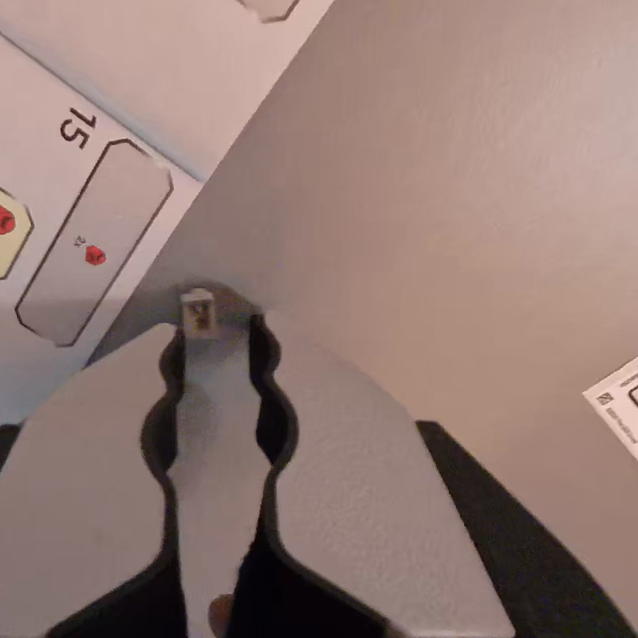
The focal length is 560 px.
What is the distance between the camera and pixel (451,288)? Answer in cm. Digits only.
14.6

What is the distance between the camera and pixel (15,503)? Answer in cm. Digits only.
7.1

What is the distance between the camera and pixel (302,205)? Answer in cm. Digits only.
13.5

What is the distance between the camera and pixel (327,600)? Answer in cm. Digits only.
6.5

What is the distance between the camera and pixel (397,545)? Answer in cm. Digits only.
7.4

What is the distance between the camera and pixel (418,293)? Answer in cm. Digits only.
14.6

